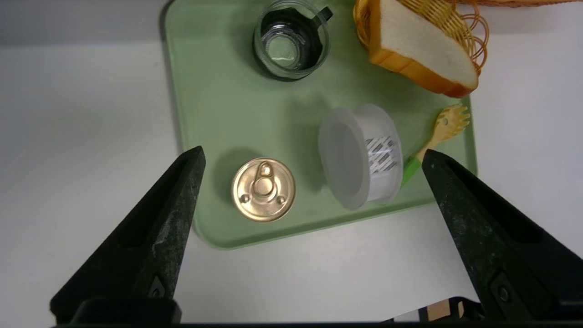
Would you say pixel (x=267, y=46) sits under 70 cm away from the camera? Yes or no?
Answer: Yes
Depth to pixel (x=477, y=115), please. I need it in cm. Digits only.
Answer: 42.2
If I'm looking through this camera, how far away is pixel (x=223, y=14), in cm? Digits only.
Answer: 31.5
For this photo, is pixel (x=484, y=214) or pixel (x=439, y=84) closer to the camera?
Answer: pixel (x=484, y=214)
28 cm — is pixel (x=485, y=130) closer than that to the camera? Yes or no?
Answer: No
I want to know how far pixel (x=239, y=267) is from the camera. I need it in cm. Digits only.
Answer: 32.5
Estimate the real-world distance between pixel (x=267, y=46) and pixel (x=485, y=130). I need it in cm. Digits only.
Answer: 33.8
